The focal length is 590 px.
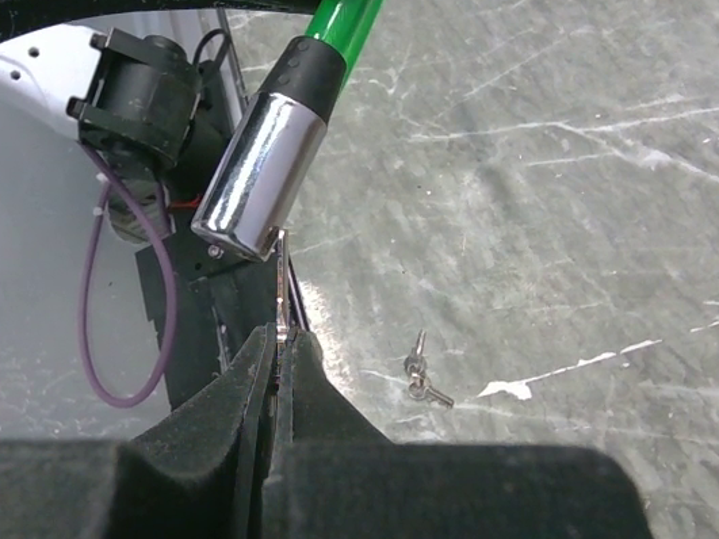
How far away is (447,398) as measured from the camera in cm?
40.4

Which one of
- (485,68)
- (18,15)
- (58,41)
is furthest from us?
(485,68)

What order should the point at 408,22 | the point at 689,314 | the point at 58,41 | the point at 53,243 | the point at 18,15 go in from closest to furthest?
the point at 18,15 → the point at 58,41 → the point at 689,314 → the point at 408,22 → the point at 53,243

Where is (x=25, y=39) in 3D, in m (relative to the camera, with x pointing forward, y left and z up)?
(0.339, 0.205, 0.141)

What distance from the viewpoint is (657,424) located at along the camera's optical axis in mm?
368

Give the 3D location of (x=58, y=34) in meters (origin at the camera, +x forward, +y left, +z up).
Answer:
(0.348, 0.188, 0.147)

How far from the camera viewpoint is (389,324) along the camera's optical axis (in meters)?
0.428

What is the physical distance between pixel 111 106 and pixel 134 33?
0.248 meters

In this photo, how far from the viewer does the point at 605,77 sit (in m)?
0.428

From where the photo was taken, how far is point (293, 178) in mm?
148

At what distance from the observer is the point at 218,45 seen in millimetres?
533

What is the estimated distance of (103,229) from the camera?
0.517 meters

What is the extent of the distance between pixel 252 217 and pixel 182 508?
4.13 inches

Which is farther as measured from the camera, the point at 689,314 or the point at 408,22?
the point at 408,22

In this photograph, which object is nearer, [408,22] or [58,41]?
[58,41]

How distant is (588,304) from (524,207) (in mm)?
78

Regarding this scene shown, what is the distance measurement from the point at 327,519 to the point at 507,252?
0.401m

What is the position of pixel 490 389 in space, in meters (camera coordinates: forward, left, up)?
(0.398, -0.085, -0.079)

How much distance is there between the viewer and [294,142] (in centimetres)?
14.6

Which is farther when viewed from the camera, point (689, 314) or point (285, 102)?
point (689, 314)

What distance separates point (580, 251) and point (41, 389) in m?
0.453

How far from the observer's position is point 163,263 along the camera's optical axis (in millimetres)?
421

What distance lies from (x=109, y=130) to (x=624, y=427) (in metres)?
0.371
